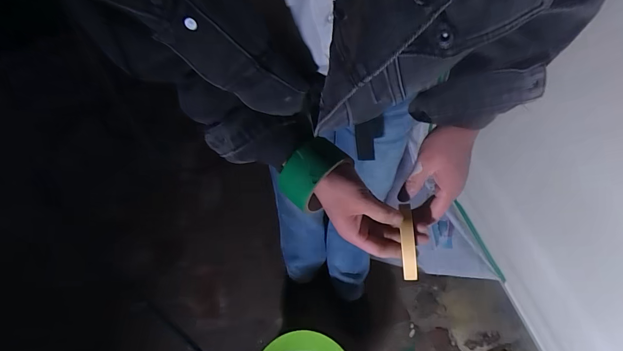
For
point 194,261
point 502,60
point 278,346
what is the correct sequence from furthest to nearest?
1. point 194,261
2. point 278,346
3. point 502,60

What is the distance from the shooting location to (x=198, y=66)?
25.5 centimetres

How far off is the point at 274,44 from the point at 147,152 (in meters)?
1.246

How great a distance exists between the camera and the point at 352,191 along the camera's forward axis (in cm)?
37.6

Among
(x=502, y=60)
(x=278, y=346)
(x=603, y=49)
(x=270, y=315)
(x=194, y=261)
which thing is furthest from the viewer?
(x=194, y=261)

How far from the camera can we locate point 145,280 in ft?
3.562

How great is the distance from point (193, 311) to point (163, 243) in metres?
0.263

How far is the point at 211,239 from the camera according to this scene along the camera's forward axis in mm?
1381

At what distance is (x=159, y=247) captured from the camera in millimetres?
1162

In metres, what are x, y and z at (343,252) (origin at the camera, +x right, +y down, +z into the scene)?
(0.097, 0.231, 1.003)

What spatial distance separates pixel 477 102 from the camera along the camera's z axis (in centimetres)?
35.8

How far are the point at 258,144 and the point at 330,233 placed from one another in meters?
0.610

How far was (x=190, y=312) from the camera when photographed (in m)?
1.170

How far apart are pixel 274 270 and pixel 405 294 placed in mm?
453

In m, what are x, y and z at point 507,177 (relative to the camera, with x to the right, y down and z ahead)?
(0.495, 0.004, 0.844)

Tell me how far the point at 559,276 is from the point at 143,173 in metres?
1.313

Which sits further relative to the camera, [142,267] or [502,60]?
[142,267]

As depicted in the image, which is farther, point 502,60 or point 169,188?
point 169,188

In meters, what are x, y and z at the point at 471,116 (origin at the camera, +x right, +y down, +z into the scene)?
(0.173, -0.064, 0.362)

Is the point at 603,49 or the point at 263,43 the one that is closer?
the point at 263,43

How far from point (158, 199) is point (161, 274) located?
0.277m

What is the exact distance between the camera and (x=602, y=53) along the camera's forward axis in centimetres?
66.3

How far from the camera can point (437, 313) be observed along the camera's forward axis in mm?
1108
